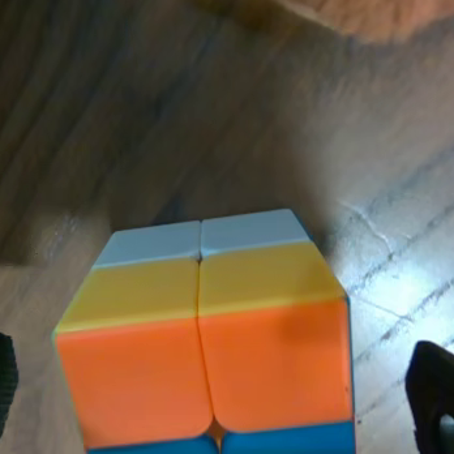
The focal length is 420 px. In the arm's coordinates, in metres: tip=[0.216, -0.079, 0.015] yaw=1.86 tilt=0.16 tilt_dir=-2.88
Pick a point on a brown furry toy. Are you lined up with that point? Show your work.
Brown furry toy: pixel (378, 12)
Where the gripper would land: (204, 372)
Error right in the picture ≈ 0.041 m
Error up in the picture ≈ 0.079 m
Picture right, in the arm's axes = (cos(yaw), sin(yaw)) = (cos(1.86), sin(1.86)) = (-0.285, 0.958)
Picture up, in the arm's axes = (-sin(yaw), cos(yaw)) = (-0.958, -0.285)
Move = error right · picture right + error up · picture up = 0.041 · (-0.285, 0.958) + 0.079 · (-0.958, -0.285) = (-0.087, 0.017) m
Goal = tip + move = (0.216, -0.079) + (-0.087, 0.017) = (0.129, -0.062) m
Distance to move = √((-0.087)² + 0.017²) = 0.089 m
Lined up (within 0.02 m)? 0.089 ≥ 0.02, so no
